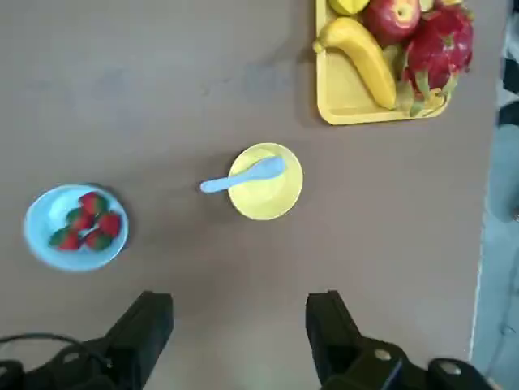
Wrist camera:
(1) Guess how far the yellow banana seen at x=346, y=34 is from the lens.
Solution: 44.4cm
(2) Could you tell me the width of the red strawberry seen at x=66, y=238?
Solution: 3.7cm
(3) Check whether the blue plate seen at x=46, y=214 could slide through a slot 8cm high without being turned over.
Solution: yes
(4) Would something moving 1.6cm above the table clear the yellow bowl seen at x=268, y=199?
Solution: no
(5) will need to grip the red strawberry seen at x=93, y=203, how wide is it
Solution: 2.9cm
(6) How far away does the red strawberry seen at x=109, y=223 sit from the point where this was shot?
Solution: 42.6cm
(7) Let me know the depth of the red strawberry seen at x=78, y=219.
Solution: 41.9cm
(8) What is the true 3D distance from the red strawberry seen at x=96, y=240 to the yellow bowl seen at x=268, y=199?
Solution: 26.3cm
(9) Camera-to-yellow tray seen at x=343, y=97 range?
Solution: 52.5cm
